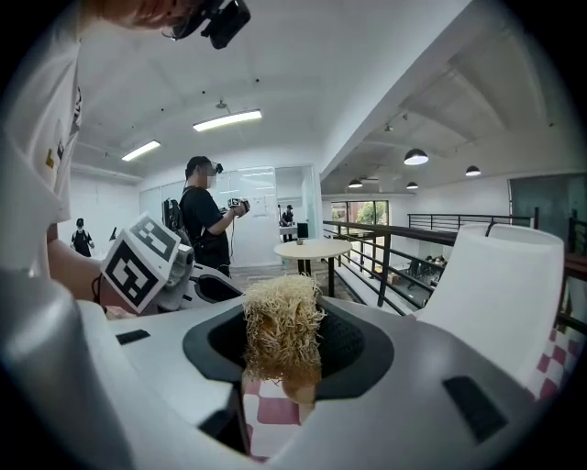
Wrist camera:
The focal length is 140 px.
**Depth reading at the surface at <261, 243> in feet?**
11.1 ft

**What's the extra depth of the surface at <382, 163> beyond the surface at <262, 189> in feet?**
6.3 ft

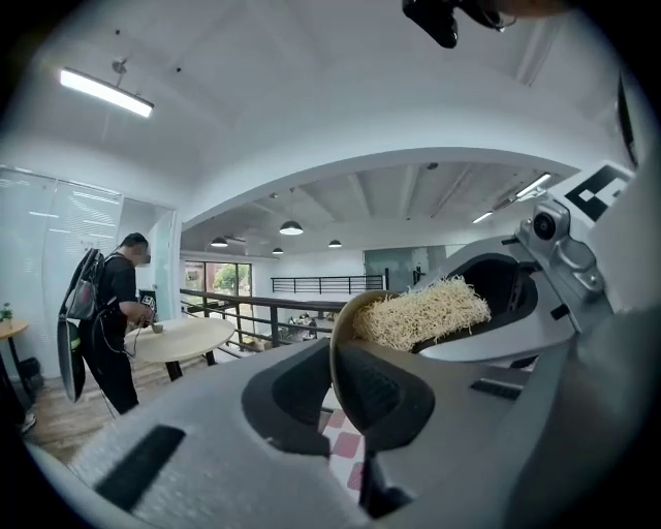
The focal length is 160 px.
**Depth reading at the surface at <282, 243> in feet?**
25.7 ft

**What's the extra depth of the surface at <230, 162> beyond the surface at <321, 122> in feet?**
1.5 ft

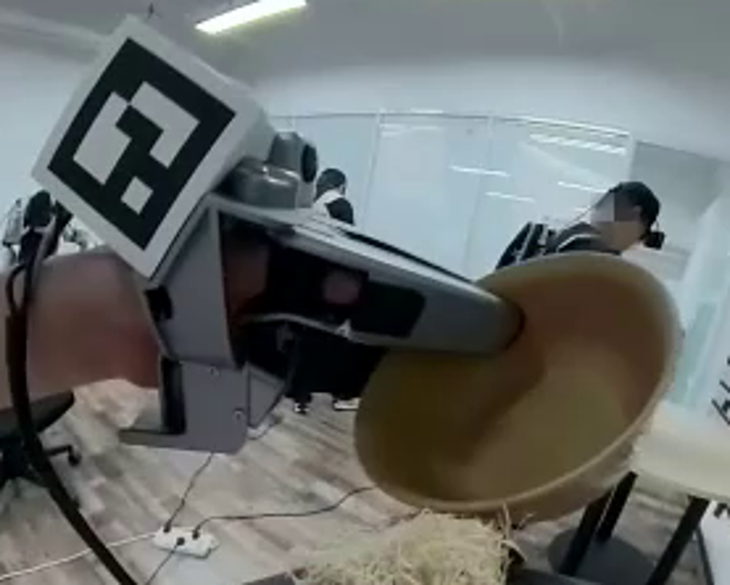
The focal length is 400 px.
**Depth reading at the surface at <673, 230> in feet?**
8.5 ft

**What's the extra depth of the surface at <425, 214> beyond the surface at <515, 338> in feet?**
11.3 ft

